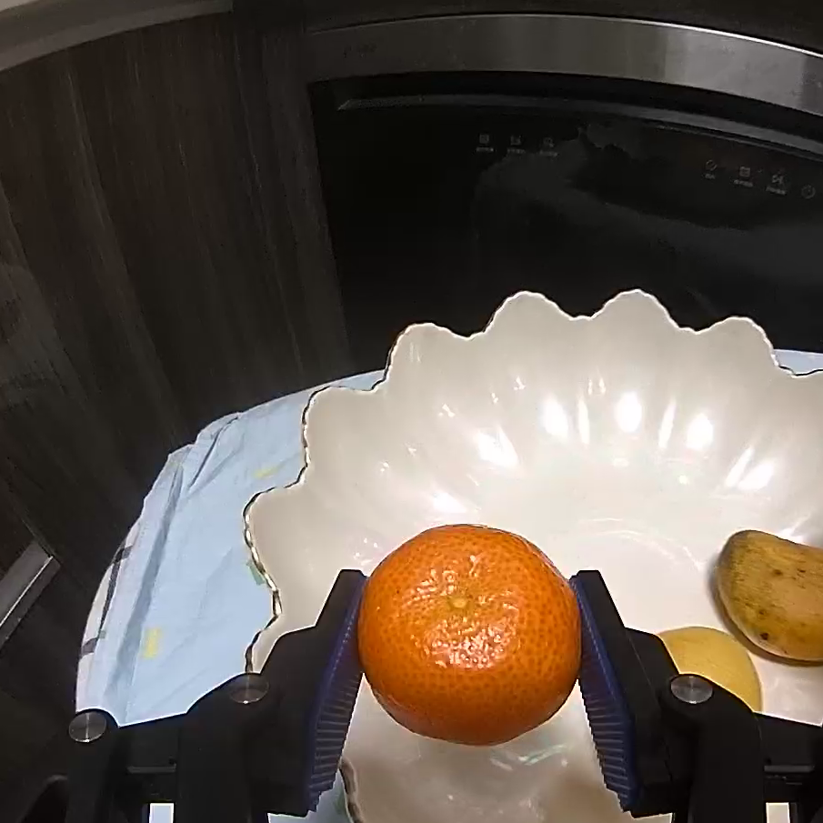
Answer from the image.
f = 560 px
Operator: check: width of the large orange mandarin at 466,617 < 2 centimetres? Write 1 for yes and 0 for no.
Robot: 0
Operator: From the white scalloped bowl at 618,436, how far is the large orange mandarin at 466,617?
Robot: 20.8 centimetres
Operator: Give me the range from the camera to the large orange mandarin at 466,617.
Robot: 9.3 centimetres
